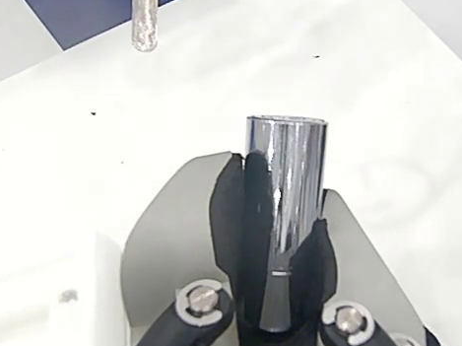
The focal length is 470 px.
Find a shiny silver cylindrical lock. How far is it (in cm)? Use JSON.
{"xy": [285, 146], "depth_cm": 10.6}
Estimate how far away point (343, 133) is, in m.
0.429
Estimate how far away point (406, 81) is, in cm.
44.4
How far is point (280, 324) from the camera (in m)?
0.107
